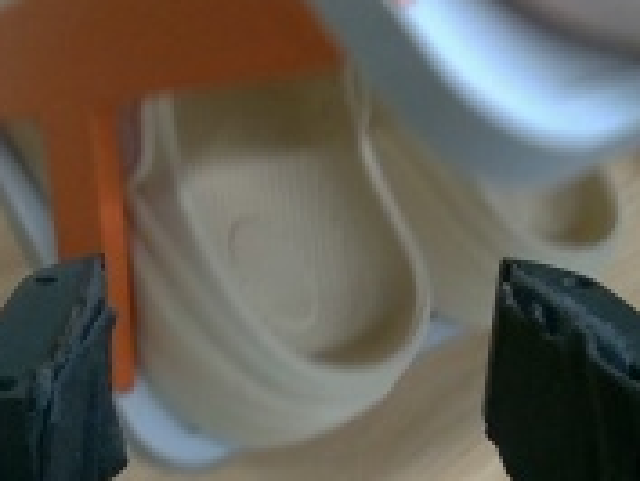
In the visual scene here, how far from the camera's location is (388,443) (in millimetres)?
284

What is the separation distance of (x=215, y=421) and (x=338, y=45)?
133 mm

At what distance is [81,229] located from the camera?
0.218 m

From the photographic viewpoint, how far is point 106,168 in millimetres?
204

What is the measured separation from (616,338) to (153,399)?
0.582 ft

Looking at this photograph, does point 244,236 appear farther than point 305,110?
No

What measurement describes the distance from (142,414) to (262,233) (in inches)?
2.73

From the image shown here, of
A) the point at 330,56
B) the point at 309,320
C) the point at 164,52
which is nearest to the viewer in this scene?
the point at 330,56

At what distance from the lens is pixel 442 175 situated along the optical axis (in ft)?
0.917

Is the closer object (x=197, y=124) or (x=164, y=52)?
(x=164, y=52)

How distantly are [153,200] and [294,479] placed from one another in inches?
4.22

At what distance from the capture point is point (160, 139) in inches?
8.51

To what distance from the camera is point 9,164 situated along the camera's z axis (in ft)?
0.848

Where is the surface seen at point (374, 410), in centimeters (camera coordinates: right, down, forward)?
(1.9, 6.3, 28.9)

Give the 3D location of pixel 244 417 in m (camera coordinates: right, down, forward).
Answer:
(-0.022, 0.051, 0.221)

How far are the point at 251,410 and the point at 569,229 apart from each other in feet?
0.487

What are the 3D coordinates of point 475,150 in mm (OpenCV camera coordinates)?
(22, -13, 118)

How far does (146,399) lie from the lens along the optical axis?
0.237 meters

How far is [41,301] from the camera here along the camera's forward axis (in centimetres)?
8.8

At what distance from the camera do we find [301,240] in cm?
26.0

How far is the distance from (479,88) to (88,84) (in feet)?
0.364

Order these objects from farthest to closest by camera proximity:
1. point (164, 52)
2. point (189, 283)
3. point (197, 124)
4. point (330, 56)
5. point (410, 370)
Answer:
point (410, 370) > point (197, 124) > point (189, 283) > point (164, 52) > point (330, 56)

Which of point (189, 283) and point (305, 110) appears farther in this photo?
point (305, 110)
